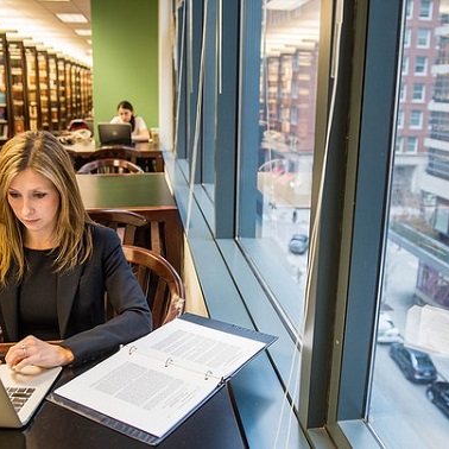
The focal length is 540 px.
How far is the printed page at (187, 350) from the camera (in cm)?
121.3
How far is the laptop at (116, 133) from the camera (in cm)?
537.1
